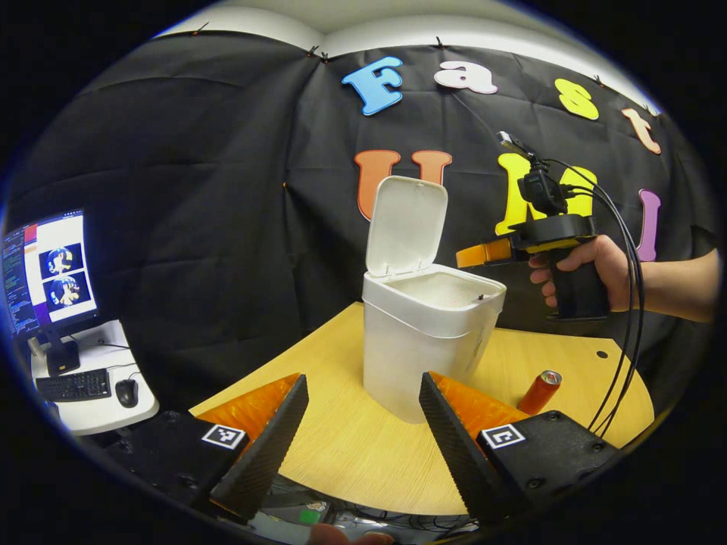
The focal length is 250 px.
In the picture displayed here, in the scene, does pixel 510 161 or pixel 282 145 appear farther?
pixel 282 145

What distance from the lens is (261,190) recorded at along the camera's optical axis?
2.440ft

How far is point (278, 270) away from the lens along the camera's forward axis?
2.875 ft

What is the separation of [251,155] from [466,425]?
0.90 m

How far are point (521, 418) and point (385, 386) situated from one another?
36.7 cm

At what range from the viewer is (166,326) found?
0.60 m

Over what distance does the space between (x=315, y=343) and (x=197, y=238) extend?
1.722 feet

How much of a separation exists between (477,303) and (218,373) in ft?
3.16

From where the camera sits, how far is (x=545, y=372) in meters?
0.35

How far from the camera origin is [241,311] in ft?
2.63

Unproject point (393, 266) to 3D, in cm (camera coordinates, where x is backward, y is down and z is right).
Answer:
(-44.1, -1.4, 5.5)

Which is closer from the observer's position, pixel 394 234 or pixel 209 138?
pixel 394 234

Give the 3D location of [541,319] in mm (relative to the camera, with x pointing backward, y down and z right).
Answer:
(-637, 175, 597)

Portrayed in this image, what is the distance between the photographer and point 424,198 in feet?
1.38

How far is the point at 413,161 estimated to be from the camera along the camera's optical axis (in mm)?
683

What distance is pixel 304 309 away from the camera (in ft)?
3.14

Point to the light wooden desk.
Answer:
(341, 446)

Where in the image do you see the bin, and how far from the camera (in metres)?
(428, 341), 0.307 metres

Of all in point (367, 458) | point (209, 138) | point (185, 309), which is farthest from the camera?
point (185, 309)
